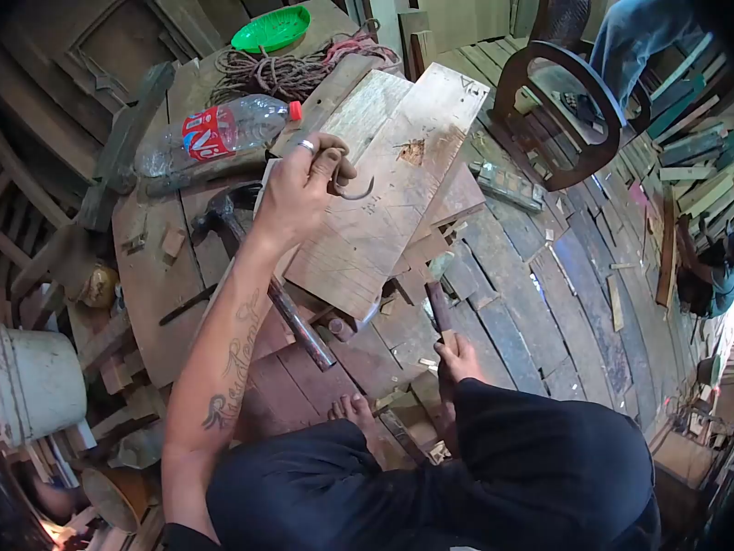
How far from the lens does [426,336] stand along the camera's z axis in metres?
1.06

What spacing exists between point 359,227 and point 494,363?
94.3cm

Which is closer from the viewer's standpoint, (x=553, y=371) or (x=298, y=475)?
(x=298, y=475)

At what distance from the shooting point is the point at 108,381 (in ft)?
1.45

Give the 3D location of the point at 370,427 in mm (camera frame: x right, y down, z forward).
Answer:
(10, 309, 519)

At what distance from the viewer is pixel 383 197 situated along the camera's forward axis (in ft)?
1.23

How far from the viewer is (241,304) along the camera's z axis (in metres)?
0.24

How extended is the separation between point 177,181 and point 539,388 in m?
1.42

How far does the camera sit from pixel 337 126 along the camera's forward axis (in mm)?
395

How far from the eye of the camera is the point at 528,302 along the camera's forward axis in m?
1.04

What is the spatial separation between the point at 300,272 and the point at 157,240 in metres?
0.29

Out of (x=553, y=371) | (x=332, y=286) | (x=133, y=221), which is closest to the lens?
(x=332, y=286)

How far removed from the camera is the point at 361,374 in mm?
1019

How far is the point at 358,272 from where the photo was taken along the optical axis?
362mm

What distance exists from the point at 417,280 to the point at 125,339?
0.82 meters

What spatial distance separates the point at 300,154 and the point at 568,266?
1269 mm

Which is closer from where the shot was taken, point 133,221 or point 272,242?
point 272,242

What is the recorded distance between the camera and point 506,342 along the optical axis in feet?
3.38

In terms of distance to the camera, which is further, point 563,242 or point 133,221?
point 563,242

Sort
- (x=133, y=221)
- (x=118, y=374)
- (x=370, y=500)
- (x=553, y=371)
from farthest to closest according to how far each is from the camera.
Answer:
1. (x=553, y=371)
2. (x=118, y=374)
3. (x=133, y=221)
4. (x=370, y=500)

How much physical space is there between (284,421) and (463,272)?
0.94 metres

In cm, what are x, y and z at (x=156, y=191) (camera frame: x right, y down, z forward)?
(-39.2, -16.2, 40.5)

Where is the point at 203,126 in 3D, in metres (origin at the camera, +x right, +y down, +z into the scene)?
(-0.249, -0.234, 0.339)
